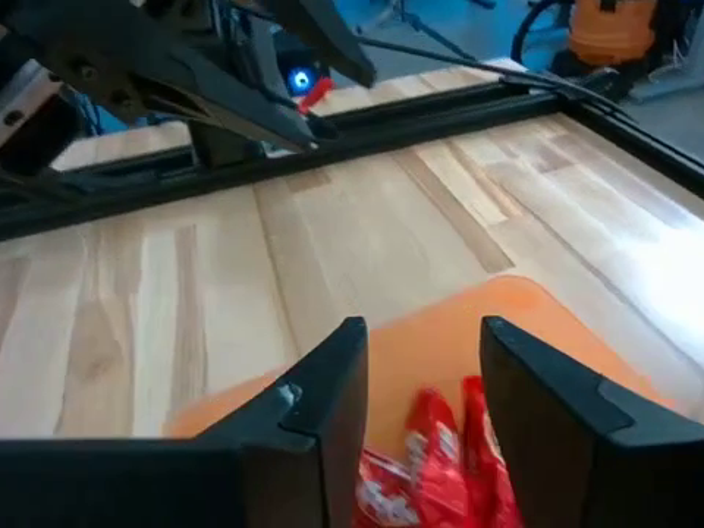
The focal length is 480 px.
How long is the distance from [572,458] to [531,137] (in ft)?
1.532

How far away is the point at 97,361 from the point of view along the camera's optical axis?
1.032 feet

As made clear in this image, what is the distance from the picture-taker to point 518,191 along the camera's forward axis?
40.6 cm

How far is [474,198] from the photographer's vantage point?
0.405 meters

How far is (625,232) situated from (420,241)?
0.159m

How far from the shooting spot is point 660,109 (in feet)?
7.391

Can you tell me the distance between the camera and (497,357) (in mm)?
93

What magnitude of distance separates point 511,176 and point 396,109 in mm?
157

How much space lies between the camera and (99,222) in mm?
440

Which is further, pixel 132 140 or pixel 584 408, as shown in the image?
pixel 132 140

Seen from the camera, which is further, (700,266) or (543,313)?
(700,266)

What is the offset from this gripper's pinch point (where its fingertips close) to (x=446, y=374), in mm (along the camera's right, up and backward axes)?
(29, -39, -134)

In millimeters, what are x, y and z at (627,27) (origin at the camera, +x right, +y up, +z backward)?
(1429, 1231, -2334)

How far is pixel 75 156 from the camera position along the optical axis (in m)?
0.525

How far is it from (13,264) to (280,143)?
1.153 feet

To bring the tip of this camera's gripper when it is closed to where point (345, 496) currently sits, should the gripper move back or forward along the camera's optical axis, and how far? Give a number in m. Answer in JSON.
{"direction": "back", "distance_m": 0.032}

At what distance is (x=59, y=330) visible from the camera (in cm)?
34.1

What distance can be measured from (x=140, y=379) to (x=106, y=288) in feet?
0.334

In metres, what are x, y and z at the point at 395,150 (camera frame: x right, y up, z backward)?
(0.045, 0.116, -0.484)

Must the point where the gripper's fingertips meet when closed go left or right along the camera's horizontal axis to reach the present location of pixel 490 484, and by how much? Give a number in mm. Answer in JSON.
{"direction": "right", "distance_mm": 40}

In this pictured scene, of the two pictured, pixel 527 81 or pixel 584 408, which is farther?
pixel 527 81

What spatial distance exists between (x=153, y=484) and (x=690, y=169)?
47.0cm

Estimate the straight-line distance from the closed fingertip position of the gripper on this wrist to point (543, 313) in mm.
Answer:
135

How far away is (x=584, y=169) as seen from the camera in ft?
1.382

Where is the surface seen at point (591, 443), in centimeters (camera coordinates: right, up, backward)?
(3.2, -2.4, -6.0)

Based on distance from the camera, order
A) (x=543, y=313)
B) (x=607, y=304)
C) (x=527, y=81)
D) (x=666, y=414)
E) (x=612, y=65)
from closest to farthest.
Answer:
(x=666, y=414), (x=543, y=313), (x=607, y=304), (x=527, y=81), (x=612, y=65)

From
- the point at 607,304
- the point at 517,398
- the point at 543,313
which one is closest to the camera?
the point at 517,398
